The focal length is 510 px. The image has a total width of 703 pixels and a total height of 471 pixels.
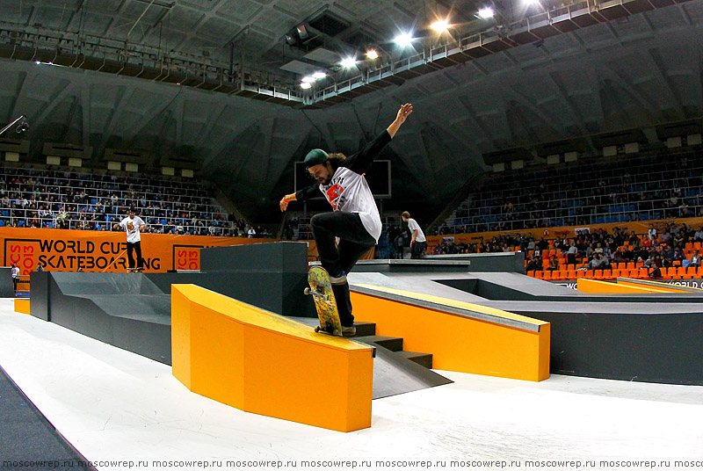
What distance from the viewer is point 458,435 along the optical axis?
2.84 m

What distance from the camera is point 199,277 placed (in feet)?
24.2

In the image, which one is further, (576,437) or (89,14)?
(89,14)

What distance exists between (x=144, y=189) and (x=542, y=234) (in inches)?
727

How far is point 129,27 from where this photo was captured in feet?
64.1

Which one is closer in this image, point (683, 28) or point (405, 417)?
point (405, 417)

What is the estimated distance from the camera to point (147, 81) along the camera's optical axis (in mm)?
21188

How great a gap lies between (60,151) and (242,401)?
2426 centimetres

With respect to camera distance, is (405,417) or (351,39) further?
(351,39)

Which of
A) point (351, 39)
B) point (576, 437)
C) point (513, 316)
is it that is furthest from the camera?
point (351, 39)

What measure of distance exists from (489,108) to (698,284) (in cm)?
1219

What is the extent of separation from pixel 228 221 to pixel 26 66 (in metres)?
10.5

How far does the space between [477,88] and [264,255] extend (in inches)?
706

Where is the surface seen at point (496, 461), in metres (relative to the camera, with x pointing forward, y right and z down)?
(2.38, 0.68, 1.07)

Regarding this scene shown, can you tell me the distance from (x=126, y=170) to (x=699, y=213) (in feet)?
81.0

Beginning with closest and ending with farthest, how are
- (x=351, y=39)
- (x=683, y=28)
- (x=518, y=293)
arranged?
(x=518, y=293), (x=683, y=28), (x=351, y=39)

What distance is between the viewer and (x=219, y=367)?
3.65 metres

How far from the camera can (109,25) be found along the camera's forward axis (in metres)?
19.1

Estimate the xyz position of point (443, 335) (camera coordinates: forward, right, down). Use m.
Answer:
(5.11, 0.93, 1.01)

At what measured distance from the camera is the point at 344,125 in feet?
81.8

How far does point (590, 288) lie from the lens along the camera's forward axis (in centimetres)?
1110

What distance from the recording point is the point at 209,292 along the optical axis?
4.73 m

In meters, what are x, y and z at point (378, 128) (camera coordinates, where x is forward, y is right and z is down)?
(24.55, 1.30, -5.18)
